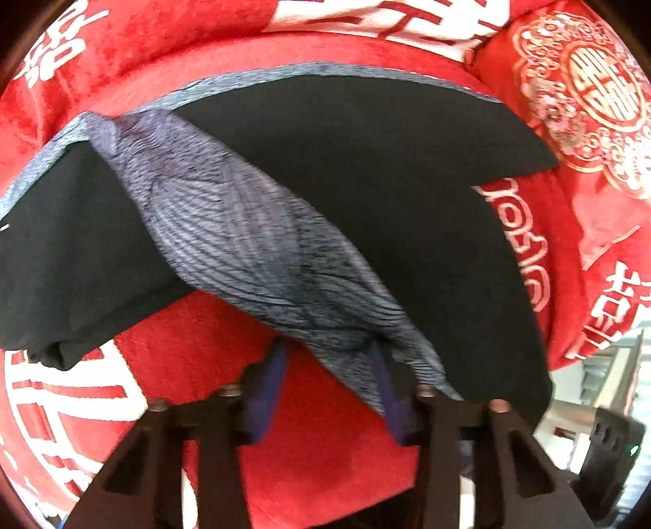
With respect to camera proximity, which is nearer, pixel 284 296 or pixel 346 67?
pixel 284 296

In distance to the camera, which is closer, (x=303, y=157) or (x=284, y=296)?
(x=284, y=296)

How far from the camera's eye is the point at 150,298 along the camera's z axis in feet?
0.39

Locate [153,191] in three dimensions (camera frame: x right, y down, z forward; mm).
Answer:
(-108, -54, 123)

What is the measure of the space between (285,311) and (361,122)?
0.15m

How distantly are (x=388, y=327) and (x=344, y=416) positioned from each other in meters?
0.06

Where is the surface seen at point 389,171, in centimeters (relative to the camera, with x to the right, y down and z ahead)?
(4.2, -7.3, 15.8)

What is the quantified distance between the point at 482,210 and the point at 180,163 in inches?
8.53

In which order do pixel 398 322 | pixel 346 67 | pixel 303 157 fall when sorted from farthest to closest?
pixel 346 67 > pixel 303 157 > pixel 398 322

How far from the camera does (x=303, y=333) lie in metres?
0.12

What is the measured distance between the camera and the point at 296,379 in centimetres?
12.6

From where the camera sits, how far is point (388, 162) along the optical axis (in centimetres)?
16.0

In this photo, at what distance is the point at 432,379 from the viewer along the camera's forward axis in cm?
13.1

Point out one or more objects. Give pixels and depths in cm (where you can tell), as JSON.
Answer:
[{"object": "grey patterned waistband", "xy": [252, 244]}, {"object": "red blanket", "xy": [334, 456], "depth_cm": 12.1}]

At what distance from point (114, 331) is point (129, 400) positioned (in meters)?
0.04

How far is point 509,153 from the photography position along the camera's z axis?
7.26 inches

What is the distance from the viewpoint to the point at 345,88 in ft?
0.56

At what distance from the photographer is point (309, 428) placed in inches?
4.79
